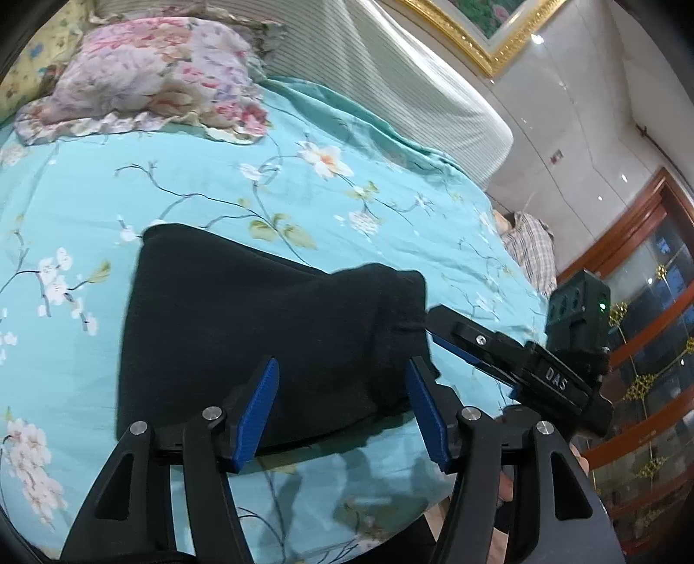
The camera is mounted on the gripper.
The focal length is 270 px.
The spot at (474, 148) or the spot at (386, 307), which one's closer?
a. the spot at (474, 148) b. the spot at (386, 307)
b.
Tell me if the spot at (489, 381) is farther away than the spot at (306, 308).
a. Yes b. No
a.
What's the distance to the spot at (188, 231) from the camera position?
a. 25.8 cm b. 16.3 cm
b.
